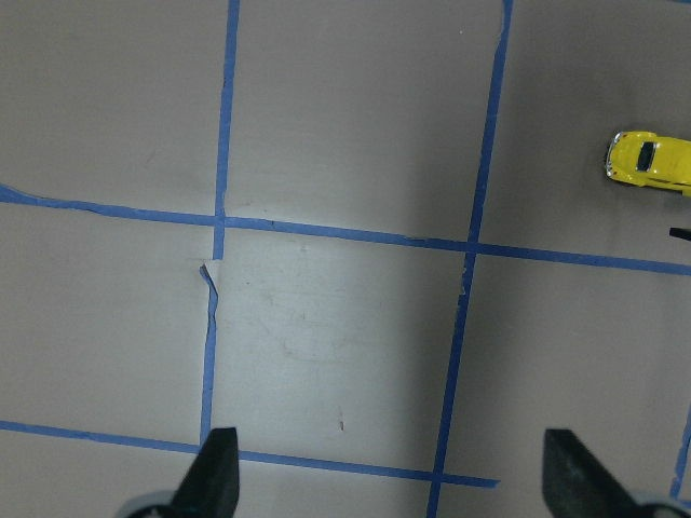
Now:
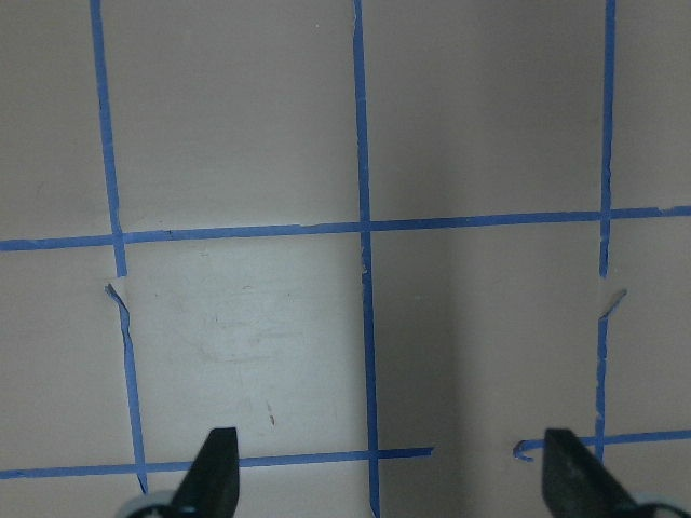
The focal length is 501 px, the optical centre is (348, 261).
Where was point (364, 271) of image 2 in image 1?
[462, 292]
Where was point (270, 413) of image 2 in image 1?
[340, 419]
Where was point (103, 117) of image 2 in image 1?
[225, 95]
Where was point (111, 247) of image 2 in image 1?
[211, 229]
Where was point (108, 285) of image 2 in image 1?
[202, 266]
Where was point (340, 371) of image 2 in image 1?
[419, 389]
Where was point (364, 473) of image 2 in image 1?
[424, 493]
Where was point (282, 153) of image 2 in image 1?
[400, 160]
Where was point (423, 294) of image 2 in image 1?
[519, 325]
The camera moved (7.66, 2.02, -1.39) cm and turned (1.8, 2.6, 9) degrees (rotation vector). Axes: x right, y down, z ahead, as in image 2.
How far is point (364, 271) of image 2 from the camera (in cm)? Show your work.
Same point in image 1: (462, 292)
Lens distortion: small
With the camera's turn undone = (462, 292) rotated by (-1.8, -2.6, -9) degrees = (443, 291)
Parallax in x = 443 − 364 = 79 px
Pixels from centre = 443 − 348 = 95 px
Depth = (focal length × move right − pixels from centre × move ahead) / parallax = (501 × 7.66 − 95 × (-1.39)) / 79 = (3837.66 − (-132.05)) / 79 = 3969.71 / 79 = 50.2 cm
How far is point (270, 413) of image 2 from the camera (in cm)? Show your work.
Same point in image 1: (340, 419)
Lens distortion: small
With the camera's turn undone = (340, 419) rotated by (-1.8, -2.6, -9) degrees = (343, 438)
Parallax in x = 343 − 270 = 73 px
Pixels from centre = 343 − 348 = -5 px
Depth = (focal length × move right − pixels from centre × move ahead) / parallax = (501 × 7.66 − (-5) × (-1.39)) / 73 = (3837.66 − 6.95) / 73 = 3830.71 / 73 = 52.5 cm
